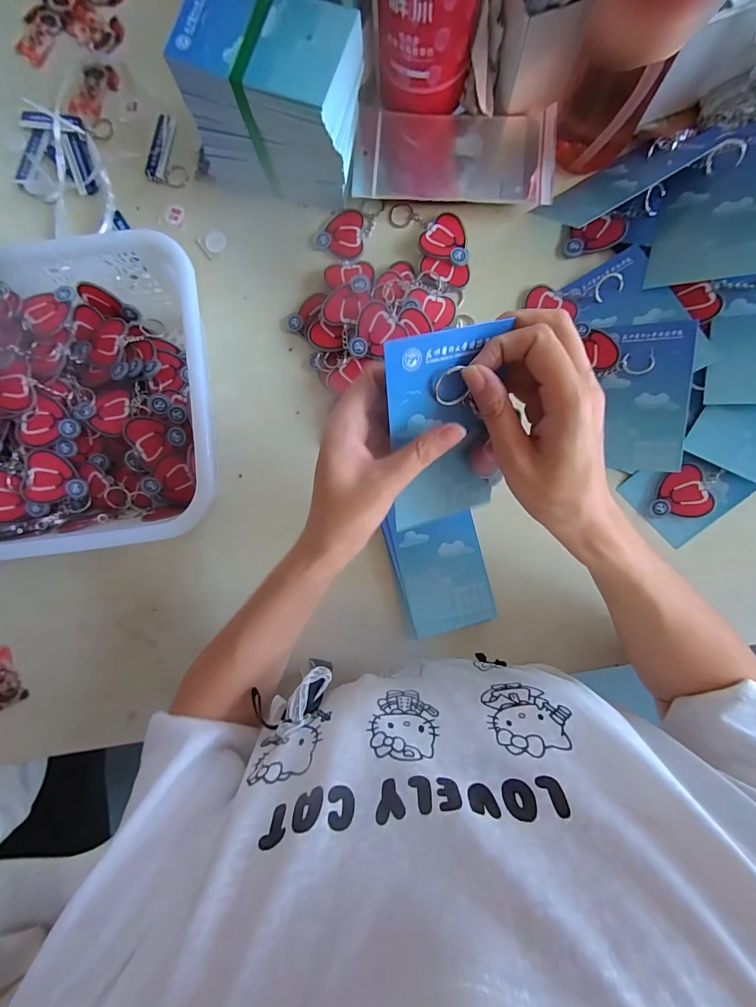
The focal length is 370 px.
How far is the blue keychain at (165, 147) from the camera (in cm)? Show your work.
Edge pixels: (170, 115), (155, 184)
Real size ≈ 7.6 cm
Apparent size = √((170 - 155)² + (184 - 115)²) = 71 px
Depth = focal length × real size / apparent size = 370 × 7.6 / 71 = 39.6 cm
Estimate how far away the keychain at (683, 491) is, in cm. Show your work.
Edge pixels: (651, 505), (715, 505)
Real size ≈ 6.0 cm
Apparent size = 715 - 651 = 64 px
Depth = focal length × real size / apparent size = 370 × 6.0 / 64 = 34.7 cm
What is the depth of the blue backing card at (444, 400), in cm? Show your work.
Edge pixels: (447, 329), (461, 512)
Real size ≈ 12.1 cm
Apparent size = √((461 - 447)² + (512 - 329)²) = 184 px
Depth = focal length × real size / apparent size = 370 × 12.1 / 184 = 24.3 cm
